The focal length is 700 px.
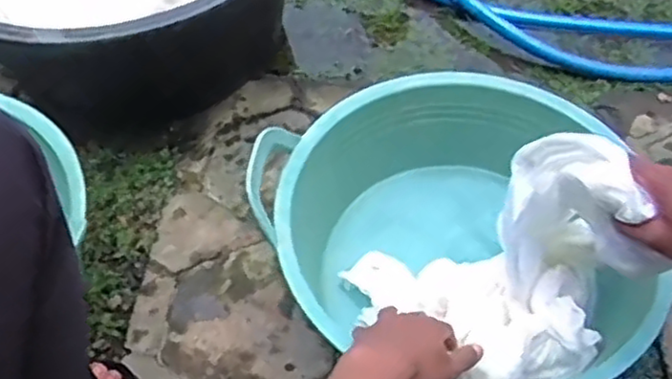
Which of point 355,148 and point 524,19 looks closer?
point 355,148

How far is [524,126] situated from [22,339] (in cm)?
60.0

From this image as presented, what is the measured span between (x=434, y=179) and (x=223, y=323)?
11.92 inches

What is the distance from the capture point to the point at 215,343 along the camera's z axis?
31.15 inches

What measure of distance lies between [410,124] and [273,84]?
0.25m

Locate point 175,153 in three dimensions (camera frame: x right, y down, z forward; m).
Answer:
(-0.216, -0.048, 0.960)

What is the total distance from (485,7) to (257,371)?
2.113ft

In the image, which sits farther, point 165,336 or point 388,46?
point 388,46

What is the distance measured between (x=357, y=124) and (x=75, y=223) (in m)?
0.35

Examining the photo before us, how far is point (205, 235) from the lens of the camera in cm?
88.4

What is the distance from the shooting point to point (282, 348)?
0.79 m

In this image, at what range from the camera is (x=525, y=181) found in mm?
679

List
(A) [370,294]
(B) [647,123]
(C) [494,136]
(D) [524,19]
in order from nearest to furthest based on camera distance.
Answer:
(A) [370,294]
(C) [494,136]
(B) [647,123]
(D) [524,19]

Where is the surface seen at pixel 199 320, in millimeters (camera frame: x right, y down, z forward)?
(-156, 149, 814)

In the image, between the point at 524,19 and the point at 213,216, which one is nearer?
the point at 213,216

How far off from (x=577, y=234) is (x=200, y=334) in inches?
16.87

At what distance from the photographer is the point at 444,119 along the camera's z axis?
0.86 metres

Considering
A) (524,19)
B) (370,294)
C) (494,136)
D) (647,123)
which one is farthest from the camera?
(524,19)

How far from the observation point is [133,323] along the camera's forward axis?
81.1 centimetres

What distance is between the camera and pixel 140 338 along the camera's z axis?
800 millimetres

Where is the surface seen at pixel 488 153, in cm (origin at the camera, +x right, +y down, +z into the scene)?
(19.7, -4.6, 89.7)

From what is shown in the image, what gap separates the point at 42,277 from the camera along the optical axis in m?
0.46

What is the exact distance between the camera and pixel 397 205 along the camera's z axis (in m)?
0.84
